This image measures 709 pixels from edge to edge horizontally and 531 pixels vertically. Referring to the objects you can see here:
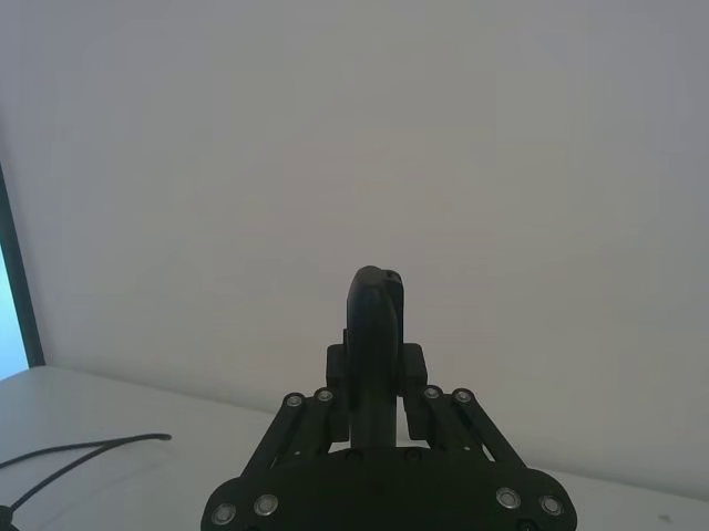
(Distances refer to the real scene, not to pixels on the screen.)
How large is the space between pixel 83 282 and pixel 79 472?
0.29 meters

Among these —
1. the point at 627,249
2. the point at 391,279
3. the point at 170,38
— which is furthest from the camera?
the point at 170,38

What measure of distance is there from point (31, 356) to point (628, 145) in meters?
0.88

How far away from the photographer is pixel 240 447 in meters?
0.50

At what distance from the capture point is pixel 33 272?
2.225ft

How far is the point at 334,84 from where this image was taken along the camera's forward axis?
45.0 centimetres

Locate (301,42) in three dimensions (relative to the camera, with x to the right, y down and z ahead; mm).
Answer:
(-57, -232, 448)

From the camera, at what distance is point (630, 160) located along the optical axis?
38.3 cm

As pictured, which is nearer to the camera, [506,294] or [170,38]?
[506,294]

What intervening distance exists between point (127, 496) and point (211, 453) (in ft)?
0.29

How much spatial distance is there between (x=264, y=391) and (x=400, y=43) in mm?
454

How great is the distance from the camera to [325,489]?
0.330 ft

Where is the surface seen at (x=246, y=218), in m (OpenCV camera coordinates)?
(-0.133, -0.057, 0.527)

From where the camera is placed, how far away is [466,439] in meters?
0.12

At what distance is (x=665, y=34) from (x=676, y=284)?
0.707 ft

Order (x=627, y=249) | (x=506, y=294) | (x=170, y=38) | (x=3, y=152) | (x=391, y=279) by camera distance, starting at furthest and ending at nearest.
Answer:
(x=3, y=152) → (x=170, y=38) → (x=506, y=294) → (x=627, y=249) → (x=391, y=279)

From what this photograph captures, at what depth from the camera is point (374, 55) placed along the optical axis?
0.43 metres

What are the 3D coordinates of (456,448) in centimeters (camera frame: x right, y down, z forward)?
(2.8, 5.1, 12.1)

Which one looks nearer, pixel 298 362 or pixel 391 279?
pixel 391 279

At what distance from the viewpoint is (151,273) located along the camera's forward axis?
0.60 meters

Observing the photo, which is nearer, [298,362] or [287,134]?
[287,134]

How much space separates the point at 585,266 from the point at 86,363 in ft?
2.39

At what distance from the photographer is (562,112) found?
0.39 metres
